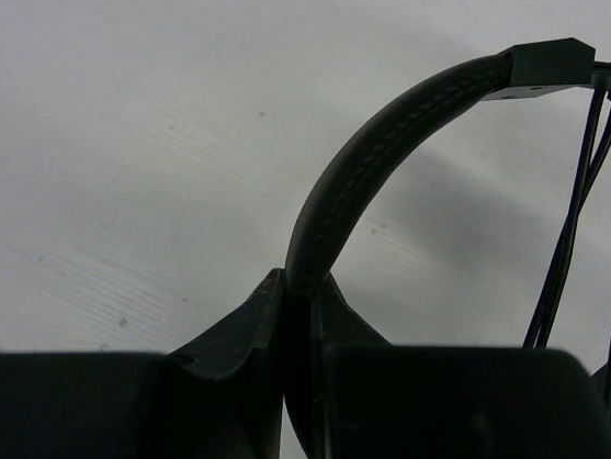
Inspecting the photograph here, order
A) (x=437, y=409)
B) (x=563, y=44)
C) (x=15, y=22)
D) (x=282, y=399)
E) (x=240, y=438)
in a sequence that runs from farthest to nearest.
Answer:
(x=15, y=22) → (x=282, y=399) → (x=563, y=44) → (x=240, y=438) → (x=437, y=409)

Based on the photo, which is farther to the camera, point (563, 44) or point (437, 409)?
point (563, 44)

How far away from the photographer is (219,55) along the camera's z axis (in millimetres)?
273

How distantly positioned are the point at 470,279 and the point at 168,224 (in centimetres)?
20.1

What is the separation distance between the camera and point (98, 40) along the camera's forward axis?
0.268 metres

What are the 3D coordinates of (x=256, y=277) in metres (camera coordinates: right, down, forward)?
(-0.031, 0.031, 0.275)

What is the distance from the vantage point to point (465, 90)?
10.8 cm

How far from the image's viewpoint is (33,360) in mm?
35

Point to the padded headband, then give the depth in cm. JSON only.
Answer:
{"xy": [369, 149], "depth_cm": 10.8}

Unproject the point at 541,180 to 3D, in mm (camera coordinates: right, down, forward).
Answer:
(162, -34, 288)

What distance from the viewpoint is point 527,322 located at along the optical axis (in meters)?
0.288

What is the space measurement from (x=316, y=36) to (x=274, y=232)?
129 millimetres

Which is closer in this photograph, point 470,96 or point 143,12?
point 470,96

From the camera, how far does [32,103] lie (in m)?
0.265

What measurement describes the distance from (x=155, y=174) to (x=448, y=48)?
0.685 ft

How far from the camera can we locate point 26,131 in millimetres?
265

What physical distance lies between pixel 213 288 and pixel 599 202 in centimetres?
27.0

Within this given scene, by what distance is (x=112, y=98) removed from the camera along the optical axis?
0.881 feet
